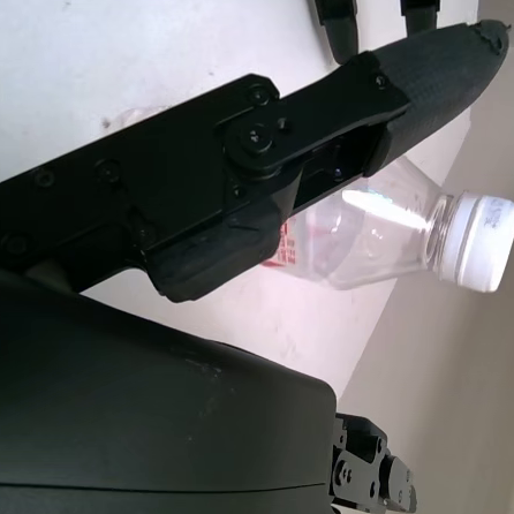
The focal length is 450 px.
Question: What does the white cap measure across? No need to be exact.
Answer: approx. 2cm

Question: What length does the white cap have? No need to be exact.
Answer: approx. 3cm

